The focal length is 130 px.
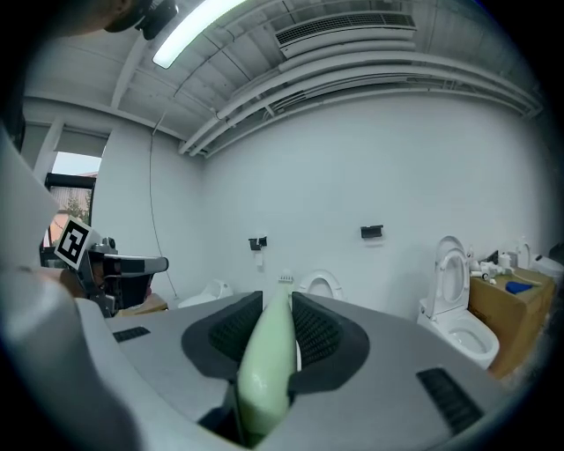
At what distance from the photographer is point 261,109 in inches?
61.43

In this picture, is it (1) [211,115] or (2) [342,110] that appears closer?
(2) [342,110]

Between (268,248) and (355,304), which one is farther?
(268,248)

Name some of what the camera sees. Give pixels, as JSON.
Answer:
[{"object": "brush handle", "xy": [265, 371]}]

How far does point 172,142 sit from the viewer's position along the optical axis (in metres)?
1.547

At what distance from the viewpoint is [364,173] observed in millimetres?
1062

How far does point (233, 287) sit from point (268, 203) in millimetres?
1229

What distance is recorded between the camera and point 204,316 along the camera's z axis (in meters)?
0.060

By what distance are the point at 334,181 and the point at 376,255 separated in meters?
0.777

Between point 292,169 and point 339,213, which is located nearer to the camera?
point 339,213

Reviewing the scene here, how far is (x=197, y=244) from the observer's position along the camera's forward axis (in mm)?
1859

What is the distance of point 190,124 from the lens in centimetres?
155.3

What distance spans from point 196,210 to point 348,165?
7.074ft

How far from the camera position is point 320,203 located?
1.245m

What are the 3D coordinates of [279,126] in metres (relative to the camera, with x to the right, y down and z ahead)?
(0.006, -1.281, 1.449)

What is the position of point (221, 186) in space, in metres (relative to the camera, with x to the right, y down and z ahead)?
(-0.857, -0.613, 1.842)

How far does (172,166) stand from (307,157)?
6.355 feet

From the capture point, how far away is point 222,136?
1930 mm
